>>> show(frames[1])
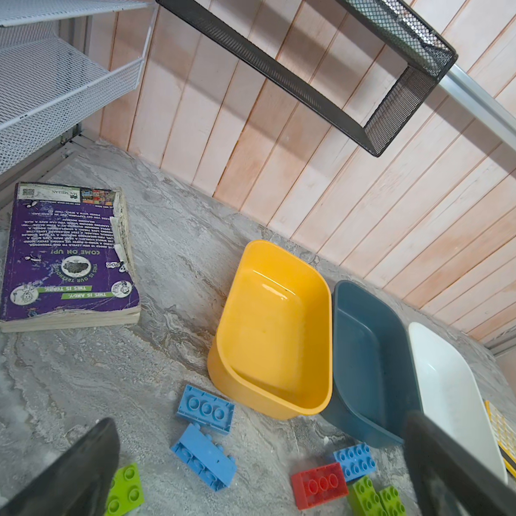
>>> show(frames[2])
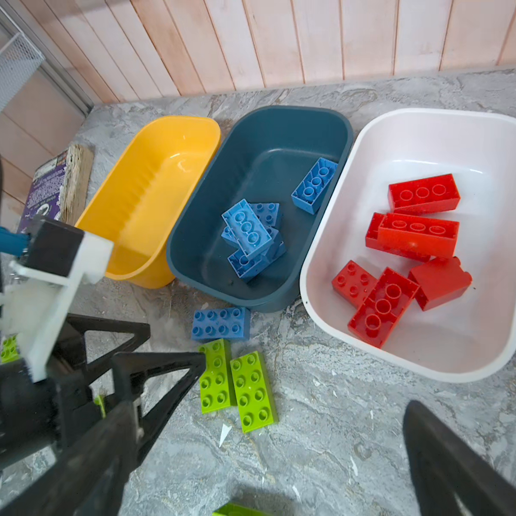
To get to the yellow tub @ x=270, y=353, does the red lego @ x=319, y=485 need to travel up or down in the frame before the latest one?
Up.
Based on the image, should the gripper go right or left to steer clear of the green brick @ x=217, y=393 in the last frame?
Right.
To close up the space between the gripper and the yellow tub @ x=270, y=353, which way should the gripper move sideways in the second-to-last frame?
Right.
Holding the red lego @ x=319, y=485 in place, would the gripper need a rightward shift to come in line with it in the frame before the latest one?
Yes.
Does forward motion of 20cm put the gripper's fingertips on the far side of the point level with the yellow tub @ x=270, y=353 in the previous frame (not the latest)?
No.
